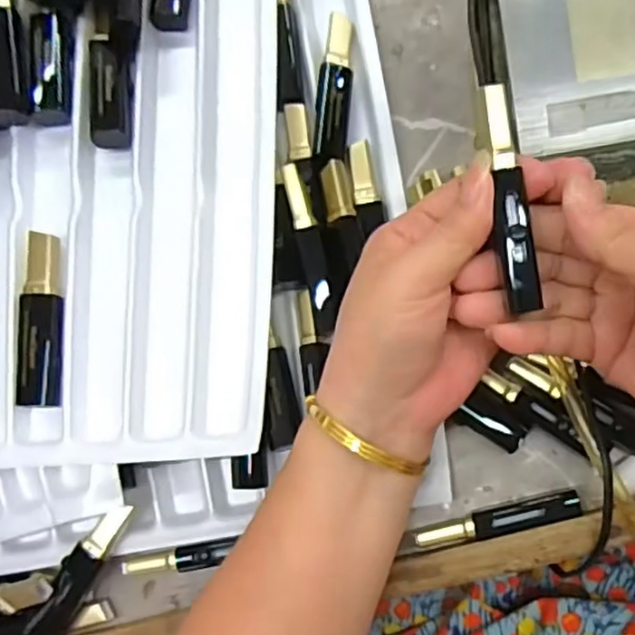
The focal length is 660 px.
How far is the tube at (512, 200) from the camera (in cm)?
24.6
